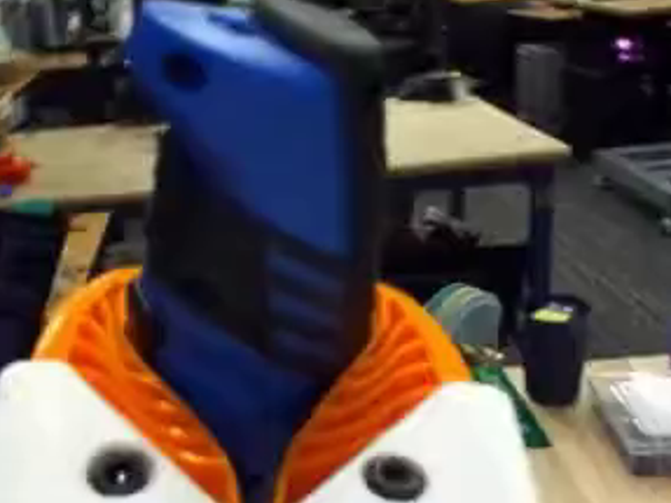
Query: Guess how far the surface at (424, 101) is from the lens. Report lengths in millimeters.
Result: about 3052 millimeters
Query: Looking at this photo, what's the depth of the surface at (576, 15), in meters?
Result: about 5.066 meters
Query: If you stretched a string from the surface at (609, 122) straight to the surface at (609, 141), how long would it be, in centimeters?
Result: about 10.8 centimeters
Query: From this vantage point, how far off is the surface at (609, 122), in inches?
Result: about 198.6 inches
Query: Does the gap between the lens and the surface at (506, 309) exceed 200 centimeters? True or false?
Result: true
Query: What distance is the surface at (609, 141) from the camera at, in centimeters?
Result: about 508.3 centimeters
